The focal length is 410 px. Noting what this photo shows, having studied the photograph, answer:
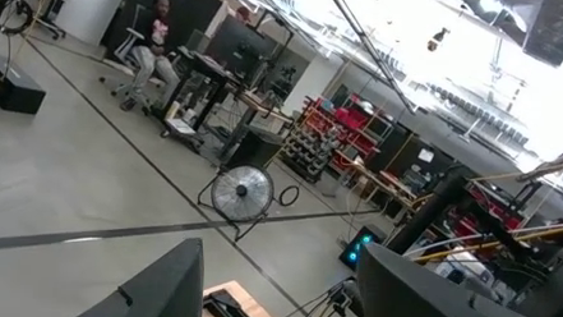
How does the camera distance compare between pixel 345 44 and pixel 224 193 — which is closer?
pixel 224 193

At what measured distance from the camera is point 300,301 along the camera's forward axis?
8.319 feet

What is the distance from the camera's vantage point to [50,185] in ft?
6.855

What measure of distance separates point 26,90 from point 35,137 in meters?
0.326

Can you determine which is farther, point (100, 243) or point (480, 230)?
point (100, 243)

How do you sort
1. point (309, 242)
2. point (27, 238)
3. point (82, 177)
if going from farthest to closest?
point (309, 242) → point (82, 177) → point (27, 238)

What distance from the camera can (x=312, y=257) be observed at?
319.5cm

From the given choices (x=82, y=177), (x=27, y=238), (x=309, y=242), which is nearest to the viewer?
(x=27, y=238)

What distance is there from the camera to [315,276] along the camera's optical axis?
2952mm

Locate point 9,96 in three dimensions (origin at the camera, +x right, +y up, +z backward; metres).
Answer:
(-1.666, 0.383, -2.418)

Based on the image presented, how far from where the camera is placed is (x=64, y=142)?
8.425ft

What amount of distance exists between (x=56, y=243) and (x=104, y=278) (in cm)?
26.9

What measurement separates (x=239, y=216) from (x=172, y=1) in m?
2.267

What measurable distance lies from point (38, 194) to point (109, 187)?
484mm

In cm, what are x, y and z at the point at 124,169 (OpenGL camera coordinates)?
(-106.8, -7.3, -272.9)

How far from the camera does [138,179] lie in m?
2.710

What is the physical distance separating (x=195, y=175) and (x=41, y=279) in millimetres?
1815

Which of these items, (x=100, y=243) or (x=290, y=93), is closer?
(x=100, y=243)

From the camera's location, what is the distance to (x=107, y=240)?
6.464ft

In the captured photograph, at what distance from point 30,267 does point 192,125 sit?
91.32 inches

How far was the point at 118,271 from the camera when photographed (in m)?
1.829

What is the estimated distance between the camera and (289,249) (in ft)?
10.186

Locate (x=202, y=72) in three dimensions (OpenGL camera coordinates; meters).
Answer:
(-0.687, 0.739, -3.569)
